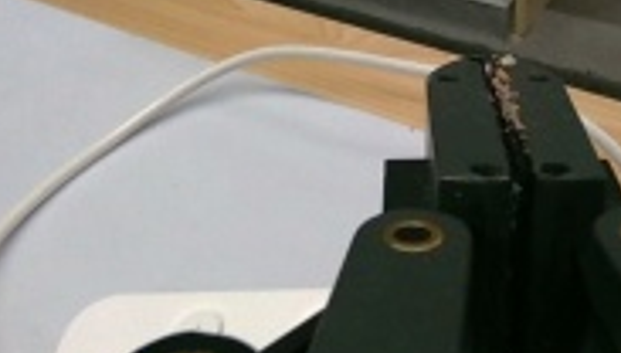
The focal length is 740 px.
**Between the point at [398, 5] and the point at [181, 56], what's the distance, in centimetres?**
125.1 centimetres

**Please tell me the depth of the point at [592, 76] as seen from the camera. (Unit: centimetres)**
138.6 centimetres

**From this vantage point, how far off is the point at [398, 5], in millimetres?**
1625 millimetres

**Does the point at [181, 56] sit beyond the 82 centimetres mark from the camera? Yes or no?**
no

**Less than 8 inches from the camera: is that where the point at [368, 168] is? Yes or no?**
no

